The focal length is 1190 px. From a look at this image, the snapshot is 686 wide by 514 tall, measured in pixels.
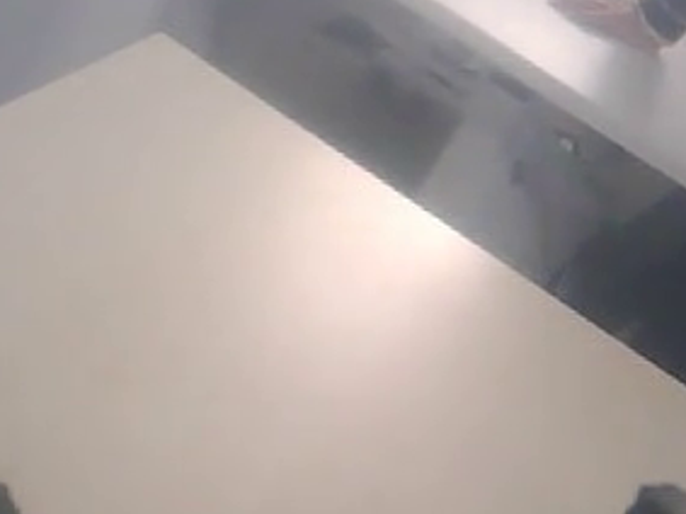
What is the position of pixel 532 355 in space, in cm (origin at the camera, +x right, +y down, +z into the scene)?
(14.0, 7.3, 88.5)

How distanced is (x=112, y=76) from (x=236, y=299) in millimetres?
243

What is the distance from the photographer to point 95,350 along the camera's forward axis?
698 millimetres

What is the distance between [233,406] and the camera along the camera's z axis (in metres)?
0.711

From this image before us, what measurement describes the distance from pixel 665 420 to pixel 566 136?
577 mm

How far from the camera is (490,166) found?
144.9 cm

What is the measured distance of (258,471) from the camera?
2.237 ft

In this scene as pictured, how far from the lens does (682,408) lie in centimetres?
92.0

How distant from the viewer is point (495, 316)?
2.958 feet

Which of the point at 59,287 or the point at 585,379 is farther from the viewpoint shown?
the point at 585,379

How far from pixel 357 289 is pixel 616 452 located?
0.215m

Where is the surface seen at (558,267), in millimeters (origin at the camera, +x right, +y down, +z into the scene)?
(289, 15, 1601)

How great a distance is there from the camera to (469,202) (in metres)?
1.490

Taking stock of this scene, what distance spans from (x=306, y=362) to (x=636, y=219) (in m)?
0.900

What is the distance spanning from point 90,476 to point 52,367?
76 millimetres

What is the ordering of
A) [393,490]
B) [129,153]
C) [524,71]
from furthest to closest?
[524,71]
[129,153]
[393,490]

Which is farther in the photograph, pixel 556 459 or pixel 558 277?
pixel 558 277

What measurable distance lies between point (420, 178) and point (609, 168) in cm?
23.4

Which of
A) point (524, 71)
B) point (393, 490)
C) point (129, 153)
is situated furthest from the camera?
point (524, 71)

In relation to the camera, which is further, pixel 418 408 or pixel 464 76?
pixel 464 76

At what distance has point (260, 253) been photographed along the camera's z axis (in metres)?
0.836

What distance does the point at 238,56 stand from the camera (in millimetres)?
1795

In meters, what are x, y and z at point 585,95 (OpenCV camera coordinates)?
(0.260, -0.173, 1.289)
